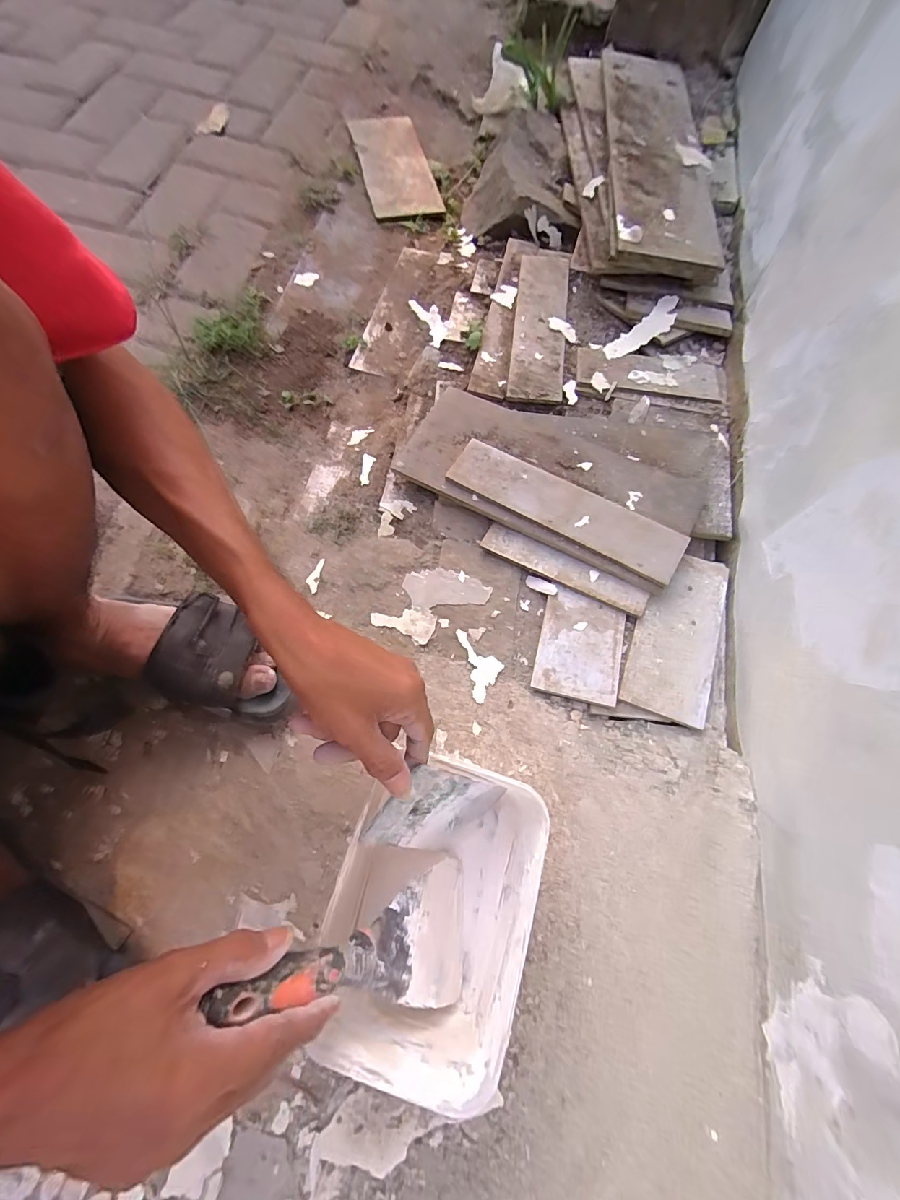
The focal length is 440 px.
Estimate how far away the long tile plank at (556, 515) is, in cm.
51.2
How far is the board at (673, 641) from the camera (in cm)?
47.9
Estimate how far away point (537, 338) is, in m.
0.636
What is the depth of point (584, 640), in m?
0.470
